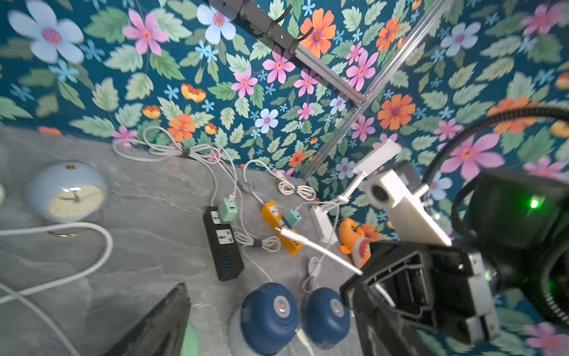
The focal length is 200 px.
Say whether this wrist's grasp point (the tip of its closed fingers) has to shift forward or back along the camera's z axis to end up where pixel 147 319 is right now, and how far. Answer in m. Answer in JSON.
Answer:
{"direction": "back", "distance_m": 0.024}

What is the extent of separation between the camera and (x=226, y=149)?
67.6cm

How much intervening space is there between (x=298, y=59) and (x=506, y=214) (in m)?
0.55

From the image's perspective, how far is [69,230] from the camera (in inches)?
12.66

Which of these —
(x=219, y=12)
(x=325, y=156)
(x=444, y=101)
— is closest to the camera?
(x=219, y=12)

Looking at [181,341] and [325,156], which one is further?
[325,156]

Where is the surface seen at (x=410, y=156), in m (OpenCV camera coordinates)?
(0.470, -0.074, 0.686)

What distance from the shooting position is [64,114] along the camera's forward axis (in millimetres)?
428

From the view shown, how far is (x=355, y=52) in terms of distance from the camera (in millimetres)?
639

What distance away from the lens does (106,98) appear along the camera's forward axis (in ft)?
1.46

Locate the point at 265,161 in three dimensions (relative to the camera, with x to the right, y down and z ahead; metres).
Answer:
(-0.037, -0.069, 0.805)

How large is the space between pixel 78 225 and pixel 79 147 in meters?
0.20

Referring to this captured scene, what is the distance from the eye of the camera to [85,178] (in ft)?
1.02

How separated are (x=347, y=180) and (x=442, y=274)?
702 mm

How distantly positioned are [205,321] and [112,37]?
1.719ft

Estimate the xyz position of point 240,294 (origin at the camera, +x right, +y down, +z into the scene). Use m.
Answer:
(-0.070, 0.219, 0.406)

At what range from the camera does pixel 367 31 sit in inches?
23.80

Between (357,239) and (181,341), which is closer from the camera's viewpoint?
(181,341)

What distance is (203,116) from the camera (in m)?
0.57

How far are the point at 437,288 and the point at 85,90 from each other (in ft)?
2.13

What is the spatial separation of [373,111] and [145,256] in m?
0.85

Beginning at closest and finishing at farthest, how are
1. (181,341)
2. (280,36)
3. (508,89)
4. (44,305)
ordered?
(181,341)
(44,305)
(280,36)
(508,89)

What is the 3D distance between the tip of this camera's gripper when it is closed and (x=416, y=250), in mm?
152

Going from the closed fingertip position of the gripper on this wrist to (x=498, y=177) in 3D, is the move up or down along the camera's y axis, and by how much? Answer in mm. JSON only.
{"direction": "up", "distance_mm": 53}

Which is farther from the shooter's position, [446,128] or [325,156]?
[325,156]

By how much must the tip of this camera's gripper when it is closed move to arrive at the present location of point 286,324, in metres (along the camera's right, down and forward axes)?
(0.017, 0.149, 0.198)

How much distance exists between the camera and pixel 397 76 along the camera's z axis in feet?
2.40
